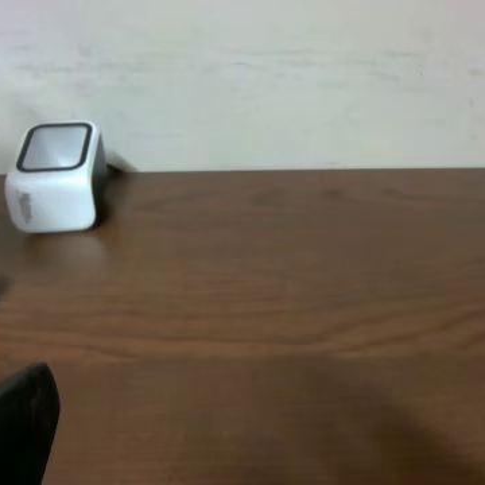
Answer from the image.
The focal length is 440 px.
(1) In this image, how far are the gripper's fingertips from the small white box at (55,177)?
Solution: 42.6 cm
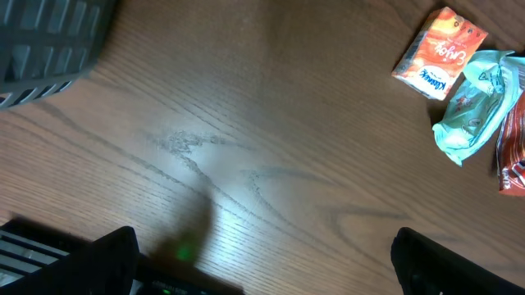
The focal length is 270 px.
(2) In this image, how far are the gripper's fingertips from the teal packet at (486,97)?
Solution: 29.5 cm
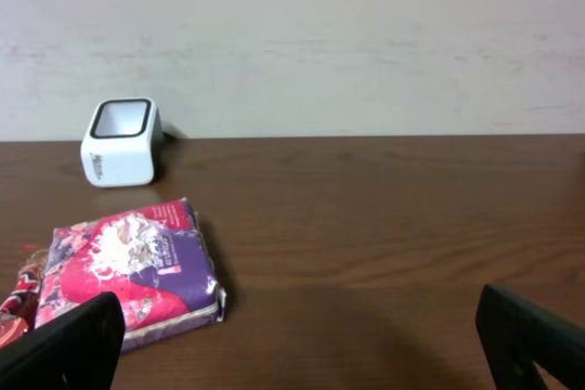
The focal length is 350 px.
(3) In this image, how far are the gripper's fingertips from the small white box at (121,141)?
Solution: 42.8 cm
